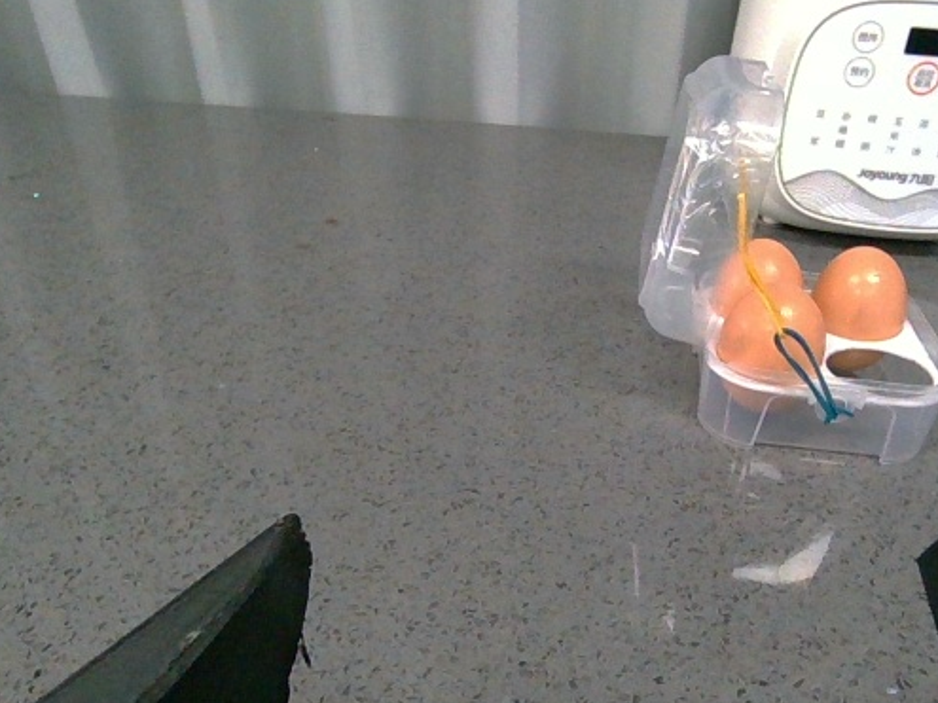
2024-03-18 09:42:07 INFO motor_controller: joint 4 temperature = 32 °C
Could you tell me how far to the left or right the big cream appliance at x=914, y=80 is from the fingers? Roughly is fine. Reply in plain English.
Should be 21 cm to the right.
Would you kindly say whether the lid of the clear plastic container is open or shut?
It is open
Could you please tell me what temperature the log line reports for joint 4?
The log reports a temperature of 32 °C for joint 4.
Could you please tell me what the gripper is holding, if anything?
Nothing
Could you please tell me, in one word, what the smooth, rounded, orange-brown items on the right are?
Eggs
